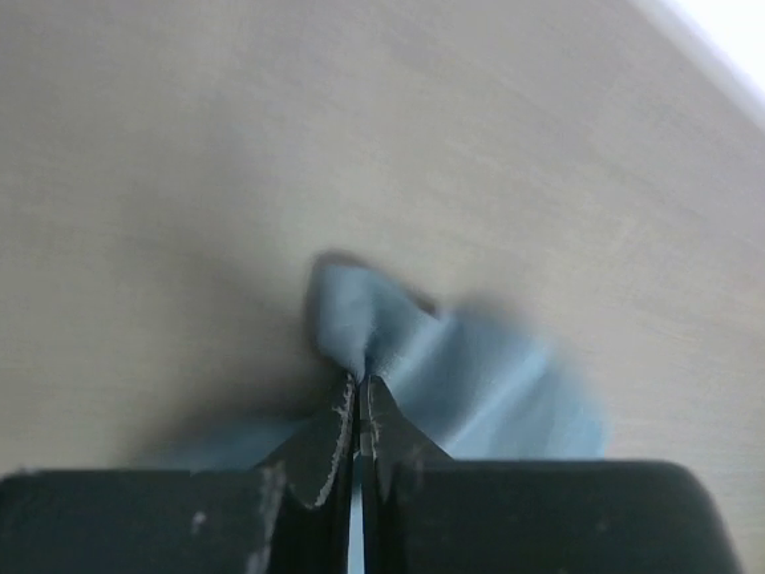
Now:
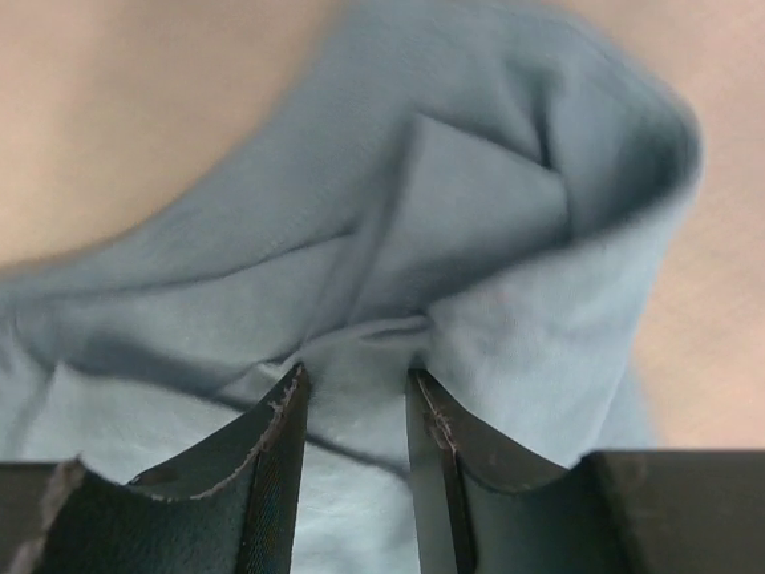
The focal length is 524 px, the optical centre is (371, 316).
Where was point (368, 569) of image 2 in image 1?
out of view
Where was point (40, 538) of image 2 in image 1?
on the gripper
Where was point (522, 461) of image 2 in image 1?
on the gripper
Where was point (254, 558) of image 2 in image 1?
on the gripper
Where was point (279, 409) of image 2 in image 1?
on the gripper
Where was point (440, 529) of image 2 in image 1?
on the gripper
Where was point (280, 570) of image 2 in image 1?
on the gripper
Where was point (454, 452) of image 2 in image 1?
on the gripper
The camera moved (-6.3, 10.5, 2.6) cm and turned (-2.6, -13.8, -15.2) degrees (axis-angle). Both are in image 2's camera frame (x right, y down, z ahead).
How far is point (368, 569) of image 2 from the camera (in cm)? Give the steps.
Match in image 1: out of view, so can't triangulate
Depth ≈ 19.5 cm
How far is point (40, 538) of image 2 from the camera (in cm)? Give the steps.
Match in image 1: it moves with the camera, so can't triangulate
Depth ≈ 3.1 cm
